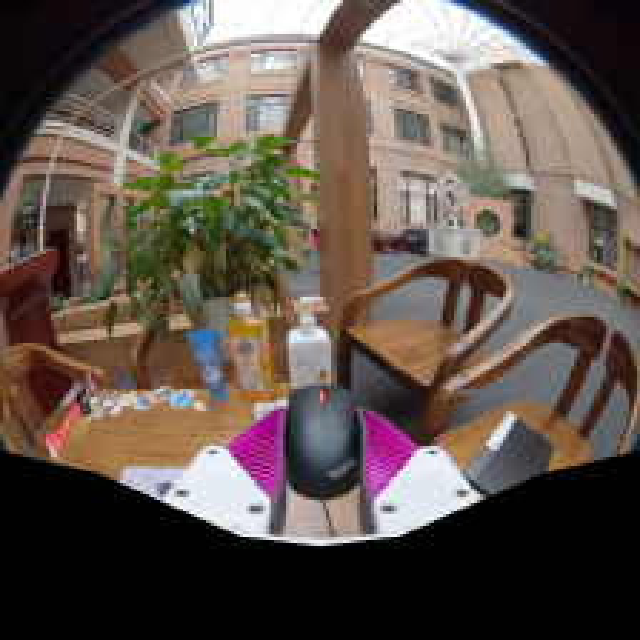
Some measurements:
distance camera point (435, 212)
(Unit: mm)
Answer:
7380 millimeters or so.
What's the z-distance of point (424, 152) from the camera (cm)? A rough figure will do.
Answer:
650 centimeters.
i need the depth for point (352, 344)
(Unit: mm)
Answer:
Depth: 1188 millimeters.
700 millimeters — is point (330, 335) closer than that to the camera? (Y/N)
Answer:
N
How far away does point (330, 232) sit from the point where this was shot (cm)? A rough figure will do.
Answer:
Depth: 148 centimeters.
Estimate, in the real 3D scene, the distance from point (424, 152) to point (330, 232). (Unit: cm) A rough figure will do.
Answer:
~794 centimeters
